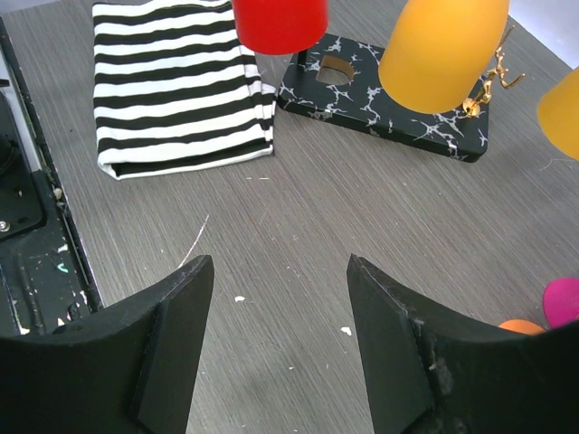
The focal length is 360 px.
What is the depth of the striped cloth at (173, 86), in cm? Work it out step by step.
Physical size ≈ 20.0 cm
Edge pixels: (94, 92), (260, 81)
Size in pixels = √((260 − 94)² + (92 − 81)²) = 166 px
Distance = focal length × physical size ÷ size in pixels = 360 × 20.0 ÷ 166 = 43.4 cm
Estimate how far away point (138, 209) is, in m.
0.375
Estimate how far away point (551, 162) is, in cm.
44.3
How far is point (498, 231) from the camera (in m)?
0.395
